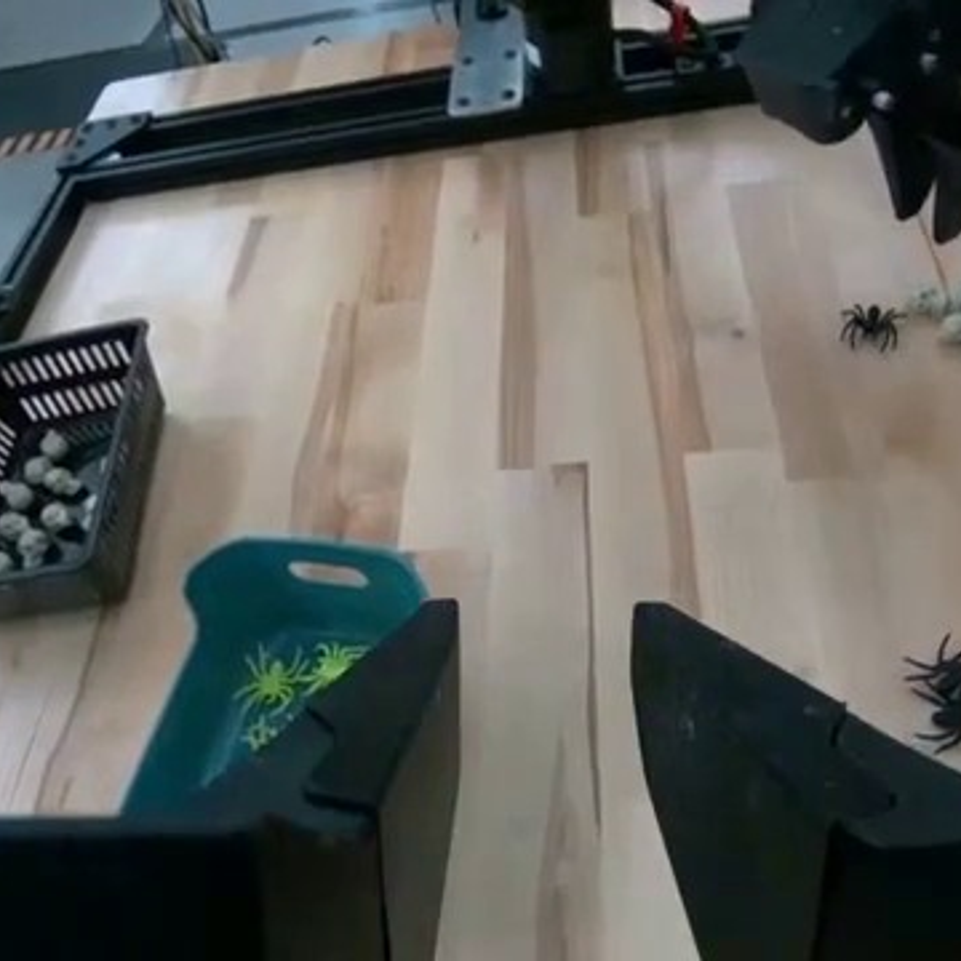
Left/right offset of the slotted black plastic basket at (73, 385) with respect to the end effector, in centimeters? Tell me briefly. Just about 22.9 cm to the left.
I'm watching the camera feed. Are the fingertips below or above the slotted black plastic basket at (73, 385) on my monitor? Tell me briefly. The fingertips appear below the slotted black plastic basket at (73, 385) in the image.
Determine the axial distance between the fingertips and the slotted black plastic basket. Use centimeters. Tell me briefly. 36.6 cm ahead.
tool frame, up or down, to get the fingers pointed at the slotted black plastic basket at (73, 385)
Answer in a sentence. It's down in the gripper's frame.
